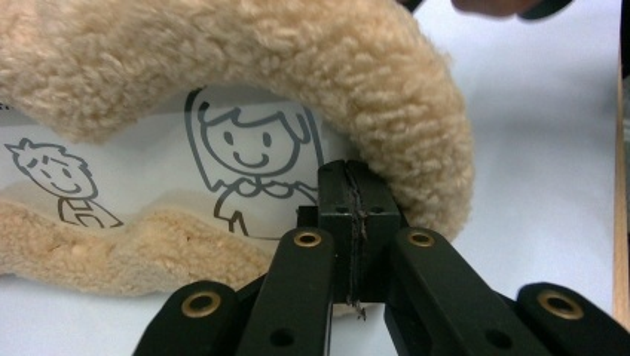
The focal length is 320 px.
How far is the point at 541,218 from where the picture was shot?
157mm

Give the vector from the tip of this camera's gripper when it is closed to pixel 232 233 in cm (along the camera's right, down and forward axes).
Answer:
(-3.9, 1.2, 0.2)

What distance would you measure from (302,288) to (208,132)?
6.6cm

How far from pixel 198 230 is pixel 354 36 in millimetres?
82

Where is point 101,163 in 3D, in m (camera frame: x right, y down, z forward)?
(-0.073, -0.005, 0.110)

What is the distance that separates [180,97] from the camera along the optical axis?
0.098 metres

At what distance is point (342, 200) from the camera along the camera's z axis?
0.081 metres

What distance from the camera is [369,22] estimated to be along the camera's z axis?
0.074 metres

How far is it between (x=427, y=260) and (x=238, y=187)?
0.241ft

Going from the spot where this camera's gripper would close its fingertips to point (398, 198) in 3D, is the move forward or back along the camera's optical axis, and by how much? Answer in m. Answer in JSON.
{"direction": "back", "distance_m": 0.027}

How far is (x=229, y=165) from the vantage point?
111mm

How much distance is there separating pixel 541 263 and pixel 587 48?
0.196 metres

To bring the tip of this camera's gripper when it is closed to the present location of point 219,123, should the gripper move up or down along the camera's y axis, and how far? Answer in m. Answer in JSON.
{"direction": "up", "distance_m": 0.025}

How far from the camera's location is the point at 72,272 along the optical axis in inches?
5.56

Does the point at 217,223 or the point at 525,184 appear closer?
the point at 217,223

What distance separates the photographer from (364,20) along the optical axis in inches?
2.90

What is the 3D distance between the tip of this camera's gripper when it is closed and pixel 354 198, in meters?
0.031

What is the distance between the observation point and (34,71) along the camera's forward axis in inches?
3.00

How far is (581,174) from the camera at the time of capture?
0.560 feet

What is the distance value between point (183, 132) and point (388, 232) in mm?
73

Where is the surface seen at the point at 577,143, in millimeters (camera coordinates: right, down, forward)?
(151, -20, 184)

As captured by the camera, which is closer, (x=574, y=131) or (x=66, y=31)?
(x=66, y=31)

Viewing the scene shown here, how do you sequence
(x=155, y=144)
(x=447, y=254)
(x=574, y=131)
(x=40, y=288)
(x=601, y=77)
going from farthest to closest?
(x=601, y=77) > (x=574, y=131) > (x=40, y=288) > (x=155, y=144) > (x=447, y=254)

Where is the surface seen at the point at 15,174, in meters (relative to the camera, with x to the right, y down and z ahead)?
(-0.122, -0.002, 0.130)

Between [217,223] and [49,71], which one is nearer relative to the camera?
[49,71]

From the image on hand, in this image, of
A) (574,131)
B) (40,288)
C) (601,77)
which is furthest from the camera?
(601,77)

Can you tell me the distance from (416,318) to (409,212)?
0.030m
